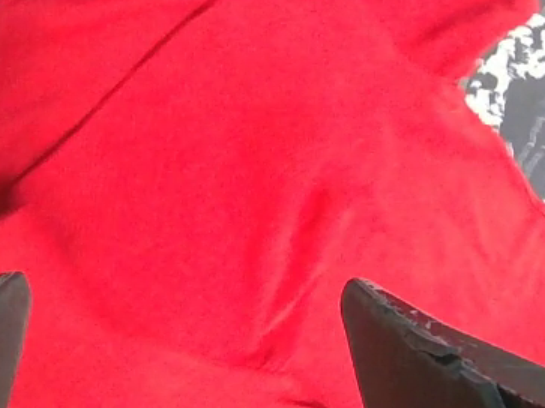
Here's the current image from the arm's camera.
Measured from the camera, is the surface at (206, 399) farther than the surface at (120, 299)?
Yes.

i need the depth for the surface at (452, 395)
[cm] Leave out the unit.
9.1

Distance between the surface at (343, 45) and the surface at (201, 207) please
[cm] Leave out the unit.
12.7

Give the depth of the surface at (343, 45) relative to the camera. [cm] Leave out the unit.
34.7

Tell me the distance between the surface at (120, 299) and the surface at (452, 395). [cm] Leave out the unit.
22.5

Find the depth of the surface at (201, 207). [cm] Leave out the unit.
31.0

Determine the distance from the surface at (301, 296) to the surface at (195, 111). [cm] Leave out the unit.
13.8

